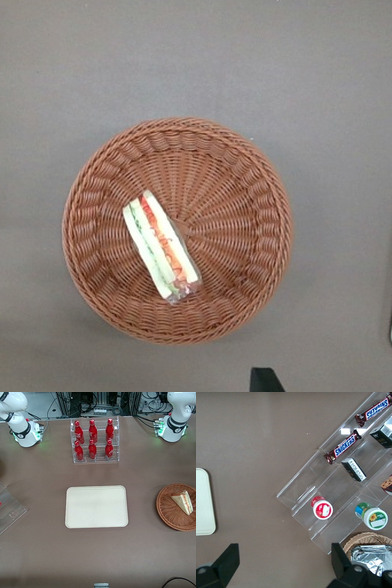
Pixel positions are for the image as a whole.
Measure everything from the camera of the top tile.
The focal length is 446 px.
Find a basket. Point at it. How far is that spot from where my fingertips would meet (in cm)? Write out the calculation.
Where the fingertips would meet: at (122, 374), depth: about 16.3 cm
Basket: at (244, 191), depth: about 59.9 cm
Forward = object depth - fingertip depth = 59.9 - 16.3 = 43.6 cm
Right of the fingertips: about 13.2 cm
Down from the fingertips: about -10.8 cm
Distance = sqrt(forward^2 + right^2 + down^2) = sqrt(43.6^2 + 13.2^2 + (-10.8)^2) = 46.8 cm
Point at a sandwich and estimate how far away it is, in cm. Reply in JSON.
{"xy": [161, 247], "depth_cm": 52.9}
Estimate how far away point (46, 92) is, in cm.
60.5
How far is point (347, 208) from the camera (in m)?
0.614
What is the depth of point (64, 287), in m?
0.639
